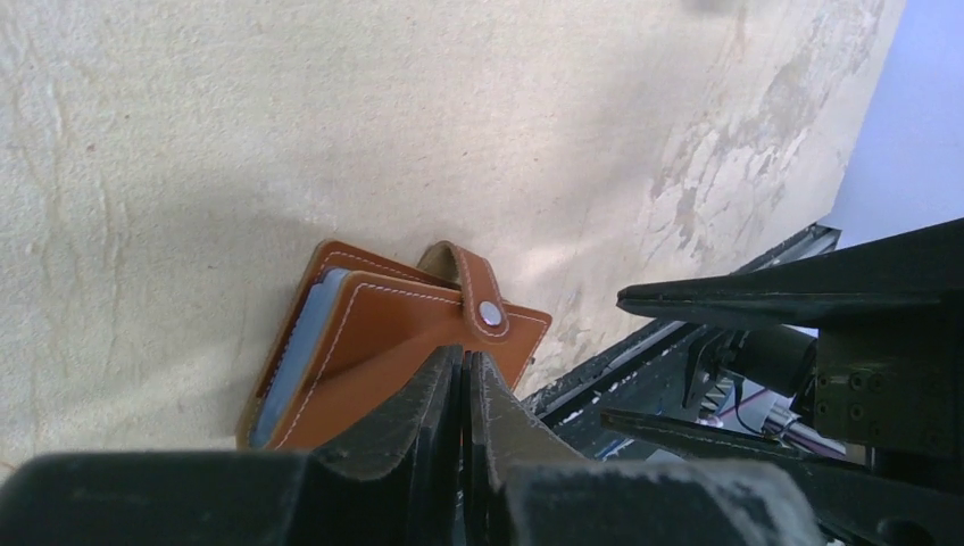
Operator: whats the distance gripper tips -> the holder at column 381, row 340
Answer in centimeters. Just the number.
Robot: 2.7
